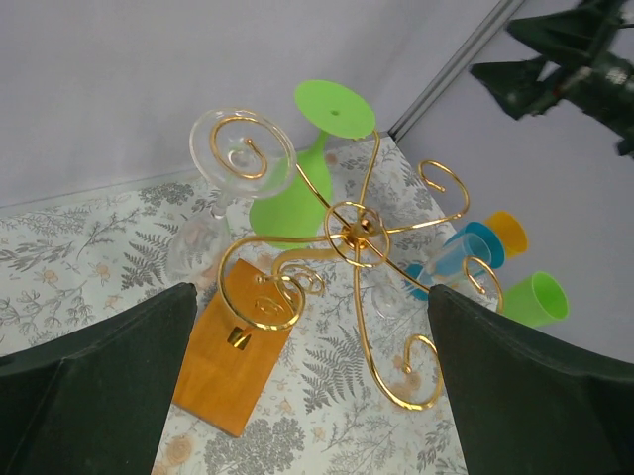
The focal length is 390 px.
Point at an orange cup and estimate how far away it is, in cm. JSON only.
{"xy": [509, 230], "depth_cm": 68.4}
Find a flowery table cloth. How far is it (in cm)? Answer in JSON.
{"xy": [80, 261], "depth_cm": 49.4}
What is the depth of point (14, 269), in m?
0.457
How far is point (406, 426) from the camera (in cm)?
58.8
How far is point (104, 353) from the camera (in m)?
0.086
